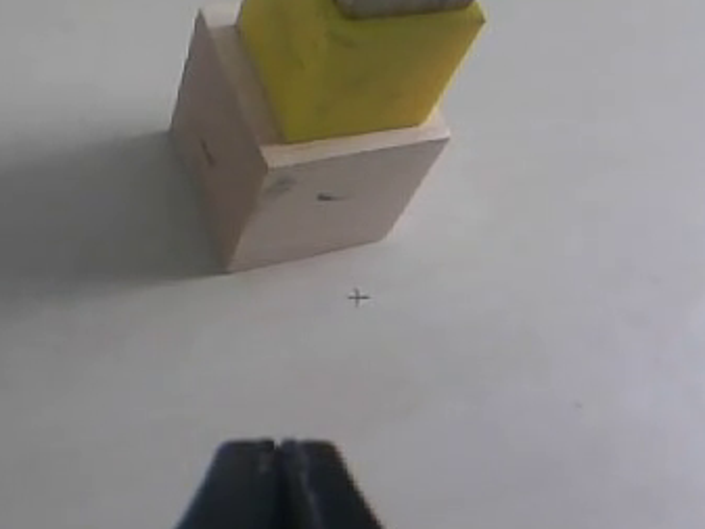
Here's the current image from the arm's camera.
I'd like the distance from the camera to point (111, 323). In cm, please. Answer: Close to 40.5 cm.
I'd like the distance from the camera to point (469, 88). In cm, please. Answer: Close to 53.3 cm.
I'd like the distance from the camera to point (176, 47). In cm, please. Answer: Close to 48.9 cm.
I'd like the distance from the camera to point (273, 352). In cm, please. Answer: Close to 42.0 cm.
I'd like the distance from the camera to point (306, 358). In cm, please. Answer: Close to 42.3 cm.
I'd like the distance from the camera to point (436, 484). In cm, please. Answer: Close to 41.2 cm.
